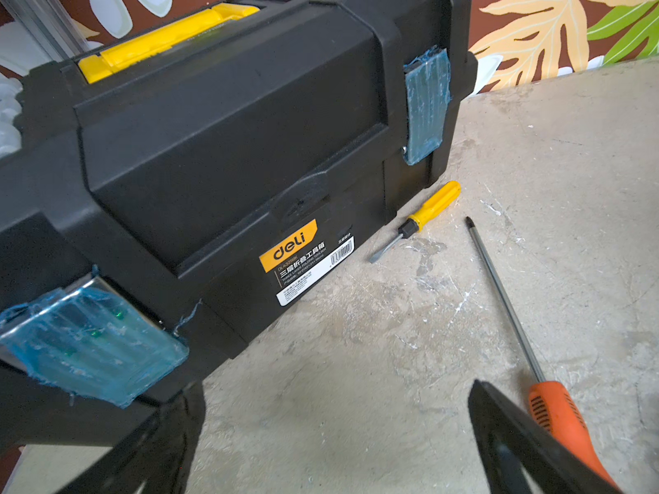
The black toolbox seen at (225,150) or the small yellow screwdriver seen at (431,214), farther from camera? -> The small yellow screwdriver
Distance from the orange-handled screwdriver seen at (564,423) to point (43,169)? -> Around 0.276 metres
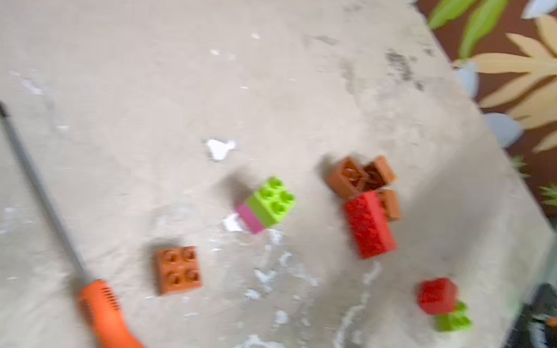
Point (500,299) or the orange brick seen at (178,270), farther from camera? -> Point (500,299)
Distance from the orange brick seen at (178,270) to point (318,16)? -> Around 0.416 metres
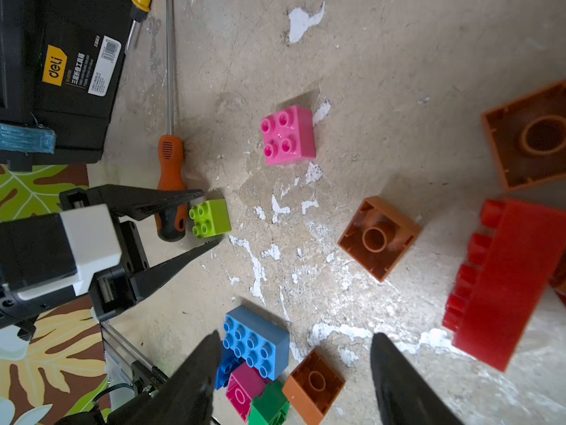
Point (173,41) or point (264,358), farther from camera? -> Point (173,41)
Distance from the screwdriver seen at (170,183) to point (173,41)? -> Around 0.144 metres
